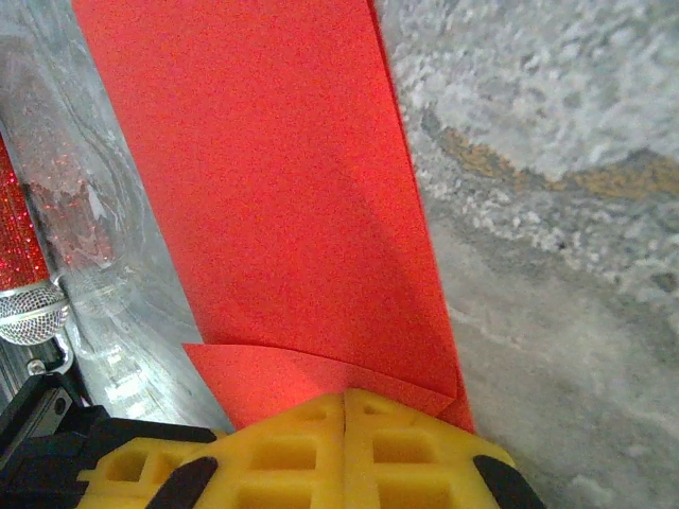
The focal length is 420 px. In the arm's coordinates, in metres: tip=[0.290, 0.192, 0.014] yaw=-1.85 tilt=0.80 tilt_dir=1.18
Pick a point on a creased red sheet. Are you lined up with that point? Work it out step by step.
Creased red sheet: at (256, 108)
Going straight down, the gripper lands at: (351, 407)
Gap right in the image ≈ -0.022 m
Gap up in the image ≈ 0.065 m
Image right, in the arm's axes = (cos(yaw), sin(yaw)) = (cos(-1.85), sin(-1.85)) = (-0.276, -0.961)
Image up, in the arm's axes = (-sin(yaw), cos(yaw)) = (0.961, -0.276)
Move = gap right · image right + gap up · image up = -0.022 · (-0.276, -0.961) + 0.065 · (0.961, -0.276) = (0.069, 0.003) m
New position = tip + move = (0.290, 0.192) + (0.069, 0.003) = (0.359, 0.195) m
Distance to move = √(0.069² + 0.003²) = 0.069 m
Lined up (within 0.02 m)? 0.069 ≥ 0.02, so no
